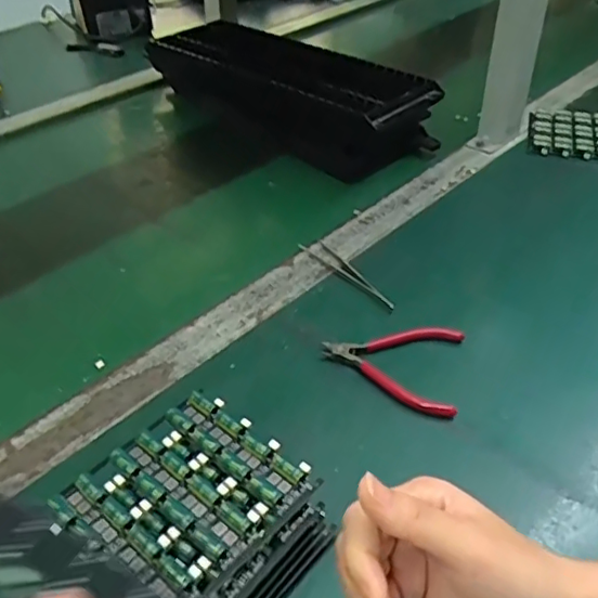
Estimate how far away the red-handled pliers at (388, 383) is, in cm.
51.1
